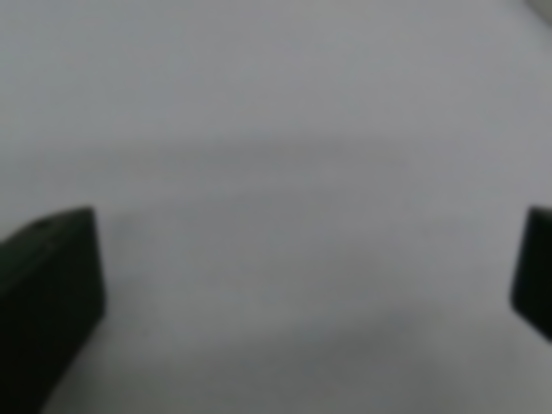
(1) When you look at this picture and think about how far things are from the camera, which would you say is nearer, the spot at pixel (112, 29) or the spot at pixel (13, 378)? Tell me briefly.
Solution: the spot at pixel (13, 378)
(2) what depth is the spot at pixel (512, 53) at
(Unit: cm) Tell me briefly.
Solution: Roughly 16.9 centimetres from the viewpoint.
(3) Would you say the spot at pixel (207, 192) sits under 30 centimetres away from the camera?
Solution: yep
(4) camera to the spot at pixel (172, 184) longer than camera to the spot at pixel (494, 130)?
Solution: nope
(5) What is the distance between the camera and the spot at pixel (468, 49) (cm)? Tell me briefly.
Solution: Somewhere near 16.6 centimetres.
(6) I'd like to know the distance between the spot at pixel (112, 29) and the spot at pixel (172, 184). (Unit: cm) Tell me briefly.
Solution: I get 5.8 centimetres.
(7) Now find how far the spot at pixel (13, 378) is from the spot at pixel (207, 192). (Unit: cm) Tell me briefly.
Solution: Best guess: 6.7 centimetres.
